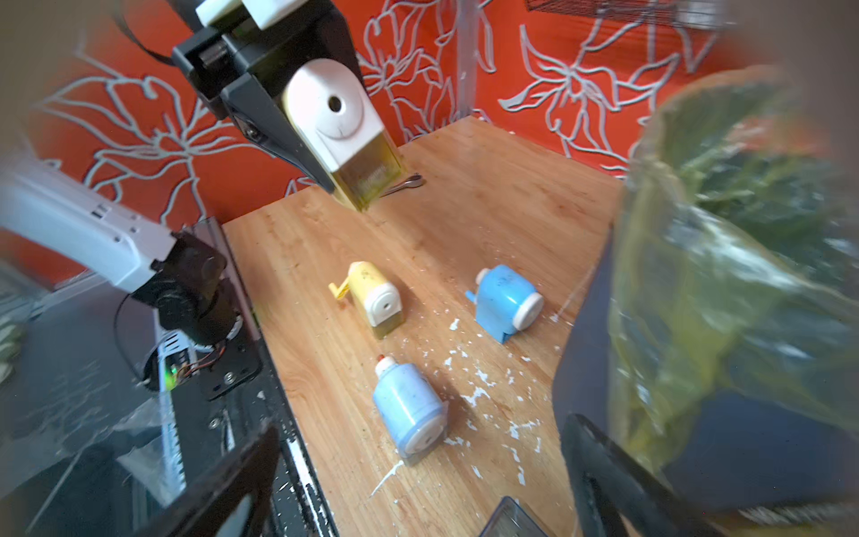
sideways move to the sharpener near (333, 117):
5.2 cm left.
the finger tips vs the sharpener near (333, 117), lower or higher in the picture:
Lower.
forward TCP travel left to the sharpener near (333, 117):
12.9 cm.
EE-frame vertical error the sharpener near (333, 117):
8.0 cm up.
